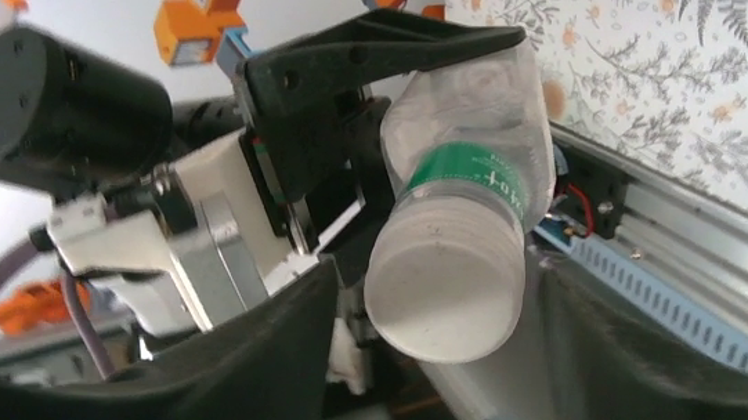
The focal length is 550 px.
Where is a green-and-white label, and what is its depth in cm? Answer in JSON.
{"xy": [470, 162], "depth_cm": 16.8}
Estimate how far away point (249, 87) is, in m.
0.22
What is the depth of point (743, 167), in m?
0.39
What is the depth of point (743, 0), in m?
0.36
